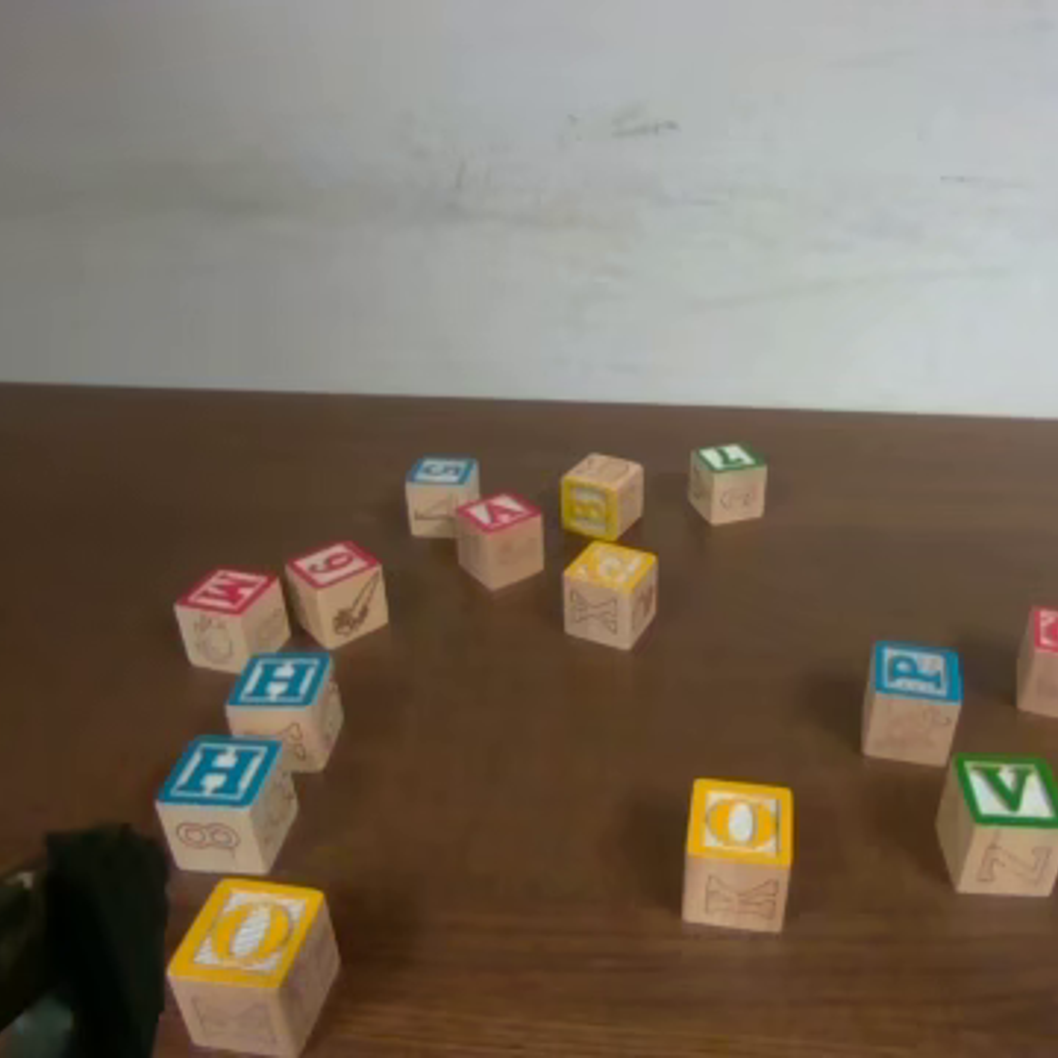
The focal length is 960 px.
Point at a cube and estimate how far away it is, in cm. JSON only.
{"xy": [1003, 821], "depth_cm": 28.8}
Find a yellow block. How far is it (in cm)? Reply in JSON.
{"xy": [260, 915], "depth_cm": 25.6}
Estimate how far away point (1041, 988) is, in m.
0.271
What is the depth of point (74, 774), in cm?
34.8
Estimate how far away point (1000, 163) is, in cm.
55.3
